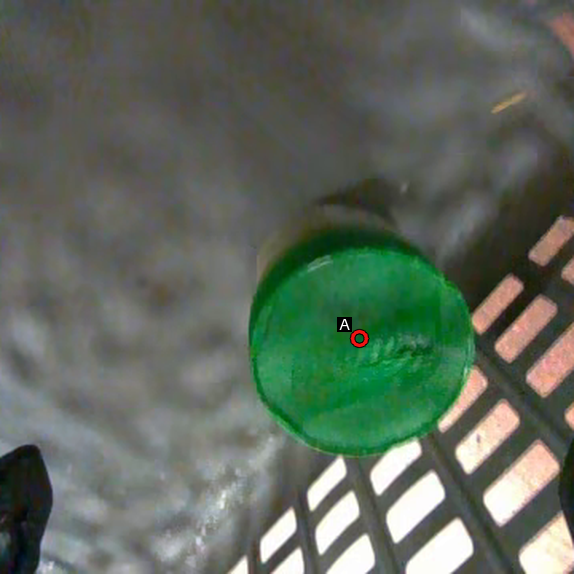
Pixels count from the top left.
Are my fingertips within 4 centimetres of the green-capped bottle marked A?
No
